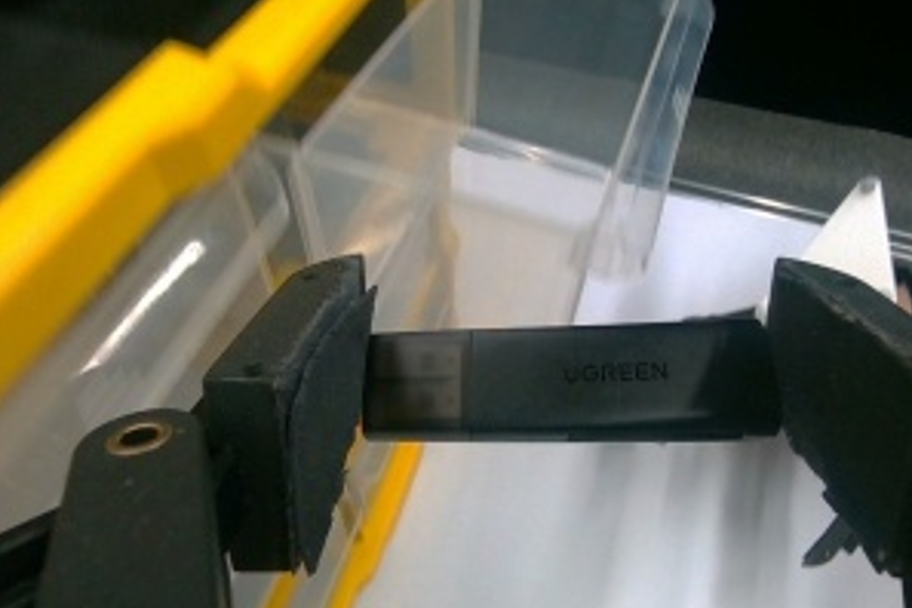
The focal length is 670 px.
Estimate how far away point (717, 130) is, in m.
1.601
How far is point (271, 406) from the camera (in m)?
0.066
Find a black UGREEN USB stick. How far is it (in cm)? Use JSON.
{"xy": [661, 382], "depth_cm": 8.4}
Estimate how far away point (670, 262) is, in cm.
51.9
